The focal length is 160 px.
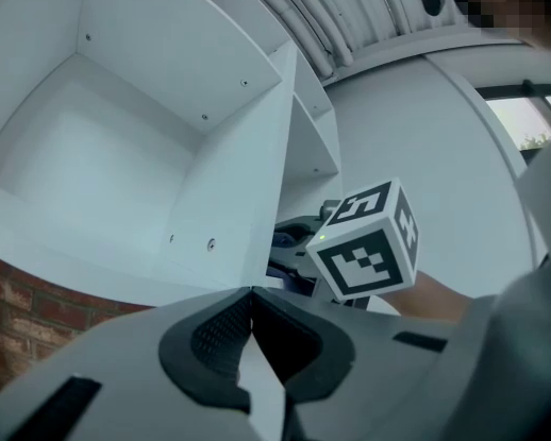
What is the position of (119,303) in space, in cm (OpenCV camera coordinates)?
(-31.5, 18.3, 22.3)

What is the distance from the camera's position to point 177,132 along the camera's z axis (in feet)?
0.95

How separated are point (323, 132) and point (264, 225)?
513 millimetres

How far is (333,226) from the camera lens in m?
0.13

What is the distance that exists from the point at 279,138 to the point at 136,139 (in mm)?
282

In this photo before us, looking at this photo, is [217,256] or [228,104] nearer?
[217,256]

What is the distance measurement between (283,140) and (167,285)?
19.3 cm

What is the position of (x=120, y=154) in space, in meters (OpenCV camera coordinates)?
(-0.281, -0.119, 0.199)

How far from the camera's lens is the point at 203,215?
0.20 meters

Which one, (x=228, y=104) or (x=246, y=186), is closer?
(x=246, y=186)

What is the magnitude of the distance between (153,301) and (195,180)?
248 millimetres

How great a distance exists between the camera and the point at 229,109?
0.27 meters

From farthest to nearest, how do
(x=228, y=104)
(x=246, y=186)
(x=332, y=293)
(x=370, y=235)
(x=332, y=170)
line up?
(x=332, y=170) → (x=228, y=104) → (x=246, y=186) → (x=332, y=293) → (x=370, y=235)

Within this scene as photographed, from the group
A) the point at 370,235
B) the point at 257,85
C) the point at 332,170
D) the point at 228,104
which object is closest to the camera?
the point at 370,235

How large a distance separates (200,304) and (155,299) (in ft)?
0.08

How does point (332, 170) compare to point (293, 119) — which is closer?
point (293, 119)

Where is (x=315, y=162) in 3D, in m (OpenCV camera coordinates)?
(0.106, -0.150, 0.400)

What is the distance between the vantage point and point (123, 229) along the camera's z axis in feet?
0.69

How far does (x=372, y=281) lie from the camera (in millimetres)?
112

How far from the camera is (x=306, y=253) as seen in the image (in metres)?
0.17

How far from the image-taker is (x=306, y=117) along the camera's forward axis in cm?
27.8

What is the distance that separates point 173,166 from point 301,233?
29.3cm

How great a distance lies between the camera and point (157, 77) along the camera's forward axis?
0.19 meters
